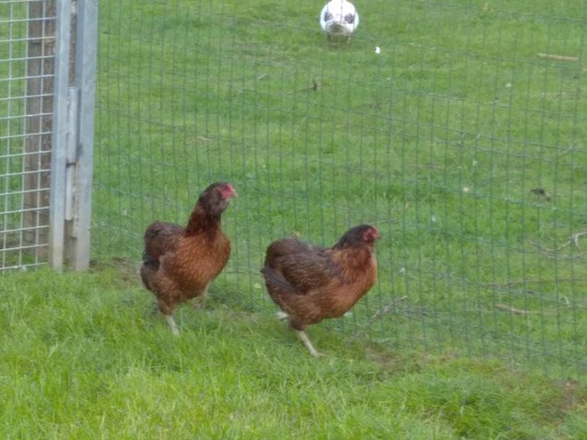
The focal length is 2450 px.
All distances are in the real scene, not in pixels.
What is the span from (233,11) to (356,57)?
7.61 feet

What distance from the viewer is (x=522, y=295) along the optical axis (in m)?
14.2

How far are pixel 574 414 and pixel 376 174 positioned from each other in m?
3.09

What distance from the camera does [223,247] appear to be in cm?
1341

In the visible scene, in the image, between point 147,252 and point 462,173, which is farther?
point 462,173

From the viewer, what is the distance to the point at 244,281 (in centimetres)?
1524

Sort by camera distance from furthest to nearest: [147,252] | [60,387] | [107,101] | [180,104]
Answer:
[180,104], [107,101], [147,252], [60,387]

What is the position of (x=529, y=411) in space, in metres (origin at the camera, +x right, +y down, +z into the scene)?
(1.11, 0.90, 11.44)

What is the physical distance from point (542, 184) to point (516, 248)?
4.23 meters

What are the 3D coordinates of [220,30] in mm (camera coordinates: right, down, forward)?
(-562, -1459, 18766)

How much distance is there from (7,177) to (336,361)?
3.69m

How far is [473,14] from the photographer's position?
63.1 feet

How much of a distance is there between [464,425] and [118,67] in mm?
6485

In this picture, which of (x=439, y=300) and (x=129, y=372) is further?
(x=439, y=300)

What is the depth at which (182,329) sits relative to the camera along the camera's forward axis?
13023 millimetres

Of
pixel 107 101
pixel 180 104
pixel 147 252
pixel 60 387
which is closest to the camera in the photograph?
pixel 60 387

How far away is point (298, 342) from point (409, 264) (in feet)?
7.95

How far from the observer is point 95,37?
1500 centimetres

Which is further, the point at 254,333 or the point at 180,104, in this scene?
the point at 180,104

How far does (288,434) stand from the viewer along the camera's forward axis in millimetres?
10508

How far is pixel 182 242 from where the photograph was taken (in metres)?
13.4

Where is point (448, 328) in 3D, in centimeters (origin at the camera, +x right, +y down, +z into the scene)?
(86, 60, 1357)

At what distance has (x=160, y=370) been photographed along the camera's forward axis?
1190cm
